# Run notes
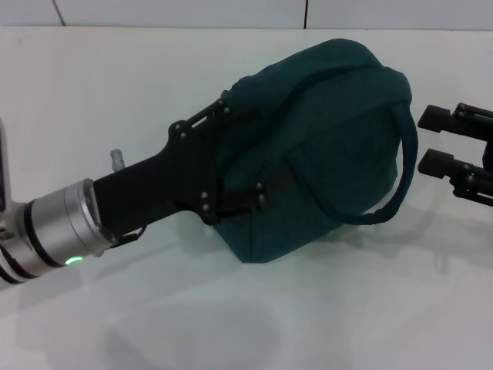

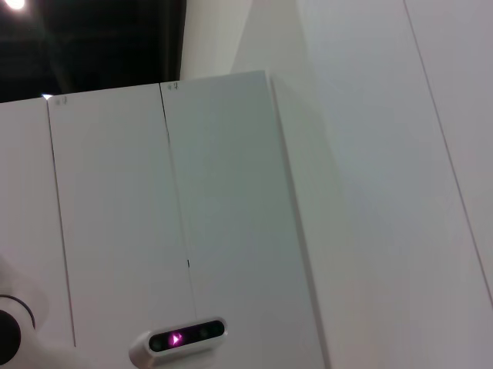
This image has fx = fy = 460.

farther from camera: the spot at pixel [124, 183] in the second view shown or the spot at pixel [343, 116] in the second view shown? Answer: The spot at pixel [124, 183] in the second view shown.
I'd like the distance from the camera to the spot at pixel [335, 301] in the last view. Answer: Approximately 1.31 metres.
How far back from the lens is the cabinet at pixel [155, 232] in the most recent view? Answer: Approximately 1.50 metres.
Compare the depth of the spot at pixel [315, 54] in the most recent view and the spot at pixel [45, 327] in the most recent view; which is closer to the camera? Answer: The spot at pixel [315, 54] in the most recent view.
